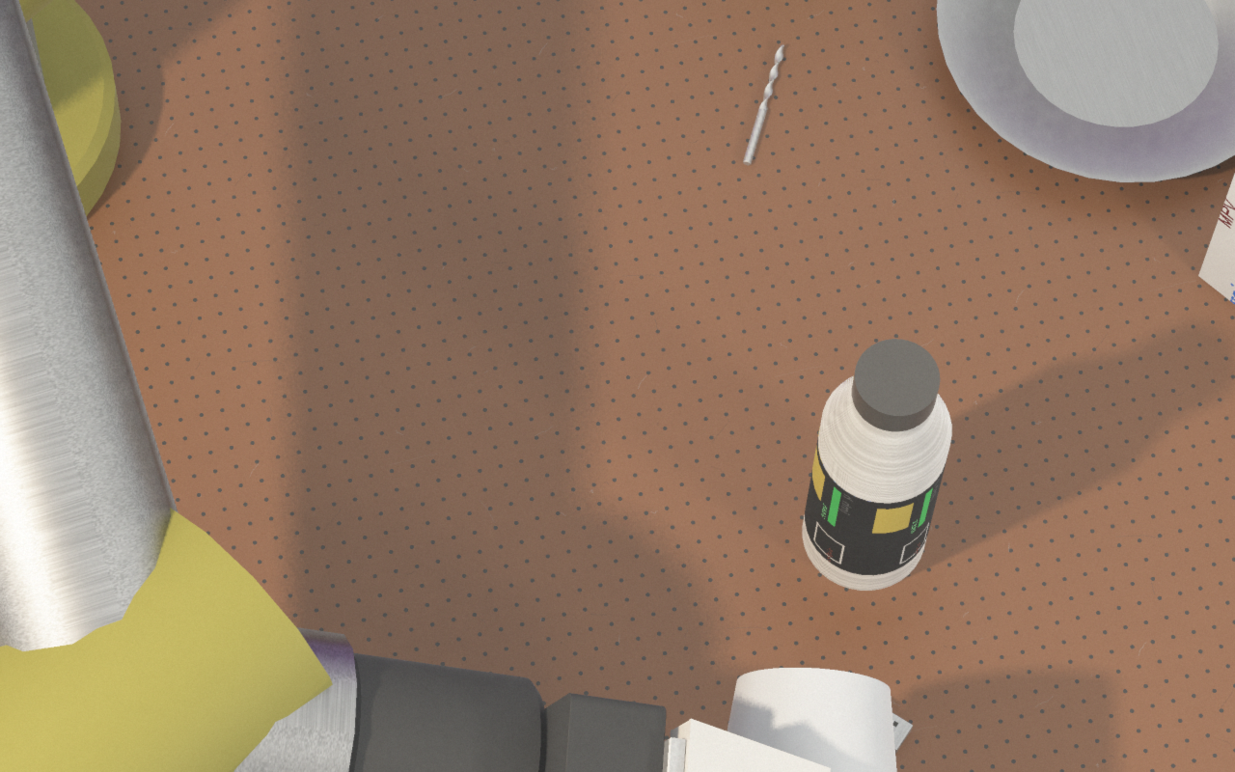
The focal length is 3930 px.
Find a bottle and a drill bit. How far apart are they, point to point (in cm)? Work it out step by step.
Bottle: at (877, 468), depth ≈ 139.5 cm
Drill bit: at (762, 109), depth ≈ 157.2 cm
Gap across the image ≈ 14.4 cm
Depth gap = 157.2 - 139.5 = 17.7 cm
Straight-line distance = √(gap across the image² + depth gap²) = √(14.4² + 17.7²) = 22.8 cm
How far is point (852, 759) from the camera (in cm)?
133.5
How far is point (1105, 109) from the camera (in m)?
1.576
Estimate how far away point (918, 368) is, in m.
1.376
